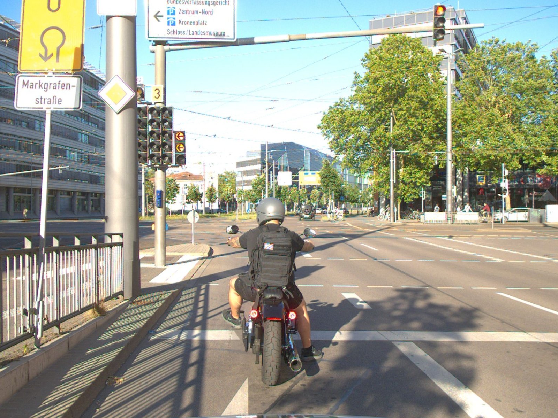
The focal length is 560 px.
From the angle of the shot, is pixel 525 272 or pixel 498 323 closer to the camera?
pixel 498 323

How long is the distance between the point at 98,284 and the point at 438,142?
219ft

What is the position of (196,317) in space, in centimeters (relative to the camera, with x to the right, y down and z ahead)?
(-114, 143, 775)

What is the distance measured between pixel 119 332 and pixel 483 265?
12.1m

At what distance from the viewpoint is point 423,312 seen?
844 cm

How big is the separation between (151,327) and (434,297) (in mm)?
5233

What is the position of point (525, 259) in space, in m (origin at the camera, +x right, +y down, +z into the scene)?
(7.62, 1.49, 17.65)

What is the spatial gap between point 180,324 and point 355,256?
36.4ft

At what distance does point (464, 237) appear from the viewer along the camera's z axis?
92.3ft

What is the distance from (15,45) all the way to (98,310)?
3.18m

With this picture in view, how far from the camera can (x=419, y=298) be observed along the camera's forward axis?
9.70 metres

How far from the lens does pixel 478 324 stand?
25.0 ft

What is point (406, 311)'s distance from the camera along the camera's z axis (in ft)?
27.8

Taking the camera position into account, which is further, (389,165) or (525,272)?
(389,165)

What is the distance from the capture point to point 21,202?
78.9 metres

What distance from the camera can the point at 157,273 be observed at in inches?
489

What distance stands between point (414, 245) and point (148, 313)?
1707 cm

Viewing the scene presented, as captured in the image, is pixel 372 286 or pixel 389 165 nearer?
pixel 372 286

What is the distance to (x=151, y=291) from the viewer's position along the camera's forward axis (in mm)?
9471

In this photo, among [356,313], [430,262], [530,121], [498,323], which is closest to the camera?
[498,323]

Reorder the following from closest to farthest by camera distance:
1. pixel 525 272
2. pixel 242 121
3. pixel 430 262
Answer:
pixel 525 272 < pixel 430 262 < pixel 242 121

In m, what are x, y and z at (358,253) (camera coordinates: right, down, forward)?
(2.65, 1.42, 18.97)

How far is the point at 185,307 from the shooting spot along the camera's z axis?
8518 millimetres
